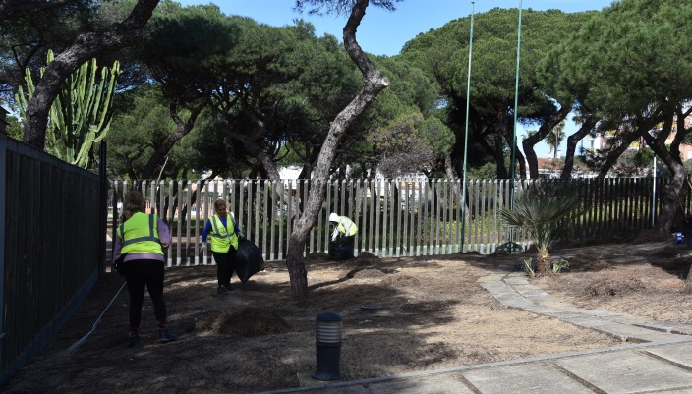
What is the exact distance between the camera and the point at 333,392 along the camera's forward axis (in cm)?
548

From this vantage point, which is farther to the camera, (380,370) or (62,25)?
(62,25)

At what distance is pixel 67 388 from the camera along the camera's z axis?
222 inches

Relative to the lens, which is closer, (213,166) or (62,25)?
(62,25)

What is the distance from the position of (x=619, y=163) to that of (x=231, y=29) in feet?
90.0

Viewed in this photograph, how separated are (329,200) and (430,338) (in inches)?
369

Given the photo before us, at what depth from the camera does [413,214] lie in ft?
56.0

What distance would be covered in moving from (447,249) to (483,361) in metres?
12.0

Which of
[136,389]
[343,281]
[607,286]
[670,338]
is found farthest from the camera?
[343,281]

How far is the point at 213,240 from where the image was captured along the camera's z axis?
10789 millimetres

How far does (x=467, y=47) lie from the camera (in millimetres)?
34781

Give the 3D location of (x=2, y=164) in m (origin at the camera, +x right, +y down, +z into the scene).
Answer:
(-2.66, -0.25, 5.55)

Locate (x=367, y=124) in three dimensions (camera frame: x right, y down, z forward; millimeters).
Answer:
(859, -2956, 29125)

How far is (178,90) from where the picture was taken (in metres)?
23.2

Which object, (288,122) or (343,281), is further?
(288,122)

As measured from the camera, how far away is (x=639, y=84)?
15.0 m

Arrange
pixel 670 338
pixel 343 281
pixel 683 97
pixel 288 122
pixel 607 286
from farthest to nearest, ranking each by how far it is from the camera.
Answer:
pixel 288 122 → pixel 683 97 → pixel 343 281 → pixel 607 286 → pixel 670 338

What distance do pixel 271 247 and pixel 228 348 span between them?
9135mm

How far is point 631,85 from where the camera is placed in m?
14.9

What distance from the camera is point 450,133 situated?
33.7 meters

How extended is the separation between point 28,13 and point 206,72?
7023 mm

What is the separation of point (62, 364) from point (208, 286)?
17.7 ft

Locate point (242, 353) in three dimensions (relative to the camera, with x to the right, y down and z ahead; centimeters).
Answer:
(-94, 141, 648)
